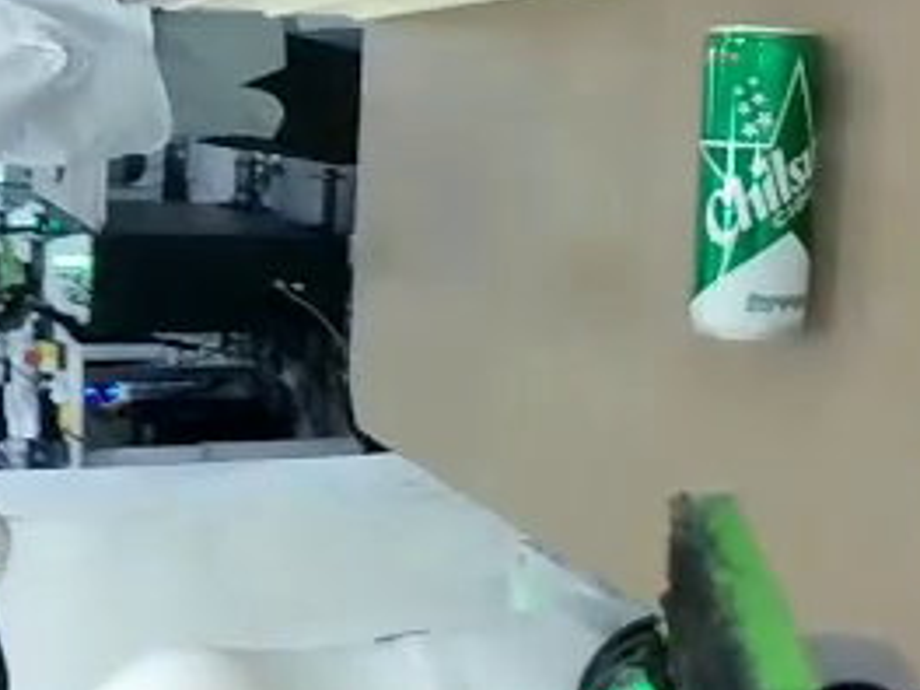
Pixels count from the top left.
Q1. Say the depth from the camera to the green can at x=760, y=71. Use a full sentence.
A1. Judging by eye, the green can at x=760, y=71 is 20.1 inches from the camera.

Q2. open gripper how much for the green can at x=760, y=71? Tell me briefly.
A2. The green can at x=760, y=71 measures 1.9 inches across.

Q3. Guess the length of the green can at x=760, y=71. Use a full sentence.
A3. The true length of the green can at x=760, y=71, not its pixel size, is 5.1 inches.

